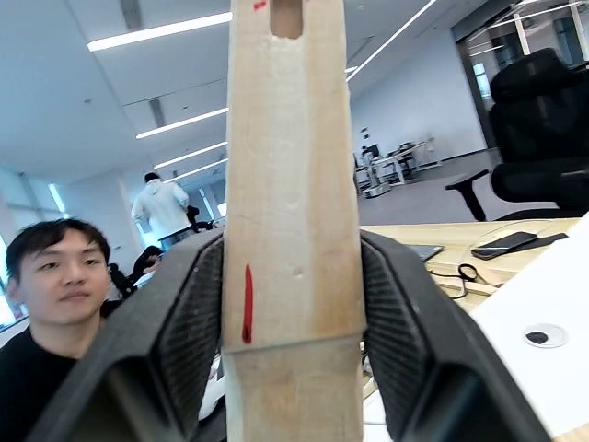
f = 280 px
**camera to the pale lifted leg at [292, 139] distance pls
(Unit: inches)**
about 3.2 inches

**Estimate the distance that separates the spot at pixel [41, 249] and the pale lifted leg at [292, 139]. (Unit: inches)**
about 28.8 inches

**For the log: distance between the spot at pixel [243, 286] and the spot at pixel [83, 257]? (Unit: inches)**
about 28.1 inches

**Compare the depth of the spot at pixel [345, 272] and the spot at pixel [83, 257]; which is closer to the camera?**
the spot at pixel [345, 272]

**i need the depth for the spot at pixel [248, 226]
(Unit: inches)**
about 3.0 inches

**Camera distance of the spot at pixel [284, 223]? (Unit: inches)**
about 3.0 inches

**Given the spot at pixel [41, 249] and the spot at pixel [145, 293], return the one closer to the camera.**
the spot at pixel [145, 293]

